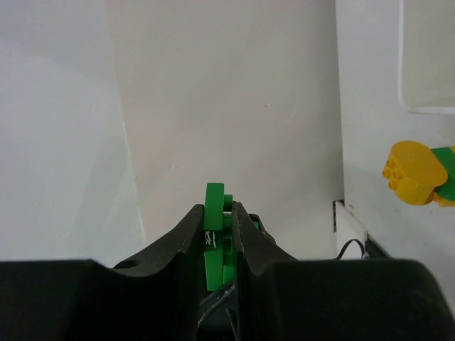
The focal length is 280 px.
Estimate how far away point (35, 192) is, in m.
0.819
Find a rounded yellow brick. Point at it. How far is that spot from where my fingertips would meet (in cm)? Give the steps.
Where the fingertips would meet: at (219, 208), depth ≈ 14.9 cm
Rounded yellow brick: at (417, 170), depth ≈ 26.6 cm
Ahead = object depth - fingertip depth = 26.6 - 14.9 = 11.7 cm
Right of the fingertips ≈ 18.6 cm
Down from the fingertips ≈ -2.1 cm
Distance = √(ahead² + right² + down²) = √(11.7² + 18.6² + (-2.1)²) = 22.1 cm
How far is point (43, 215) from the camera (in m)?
0.836
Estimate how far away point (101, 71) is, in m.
0.737
